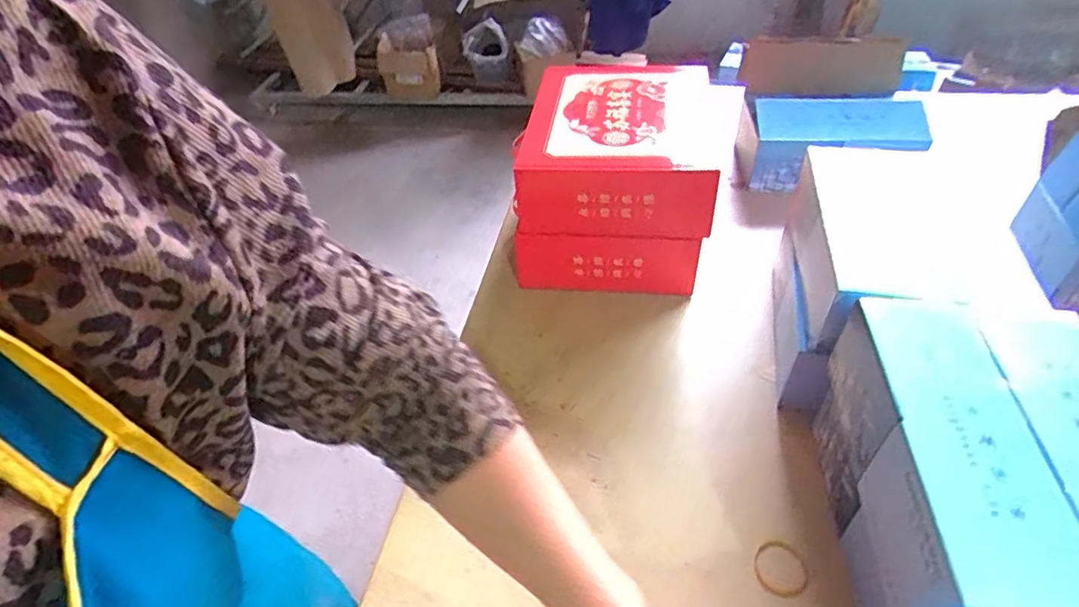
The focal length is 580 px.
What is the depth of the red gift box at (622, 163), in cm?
93.4
